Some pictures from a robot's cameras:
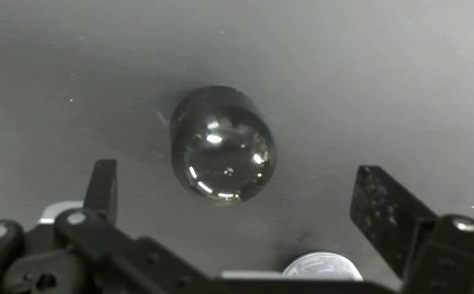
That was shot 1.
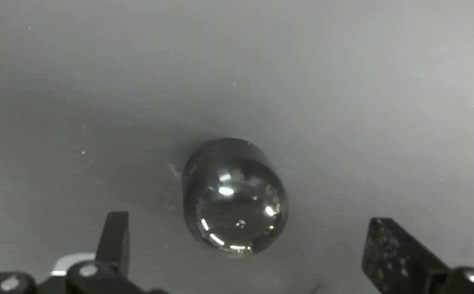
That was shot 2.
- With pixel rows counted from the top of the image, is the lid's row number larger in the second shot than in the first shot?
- Yes
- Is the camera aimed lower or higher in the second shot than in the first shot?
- Higher
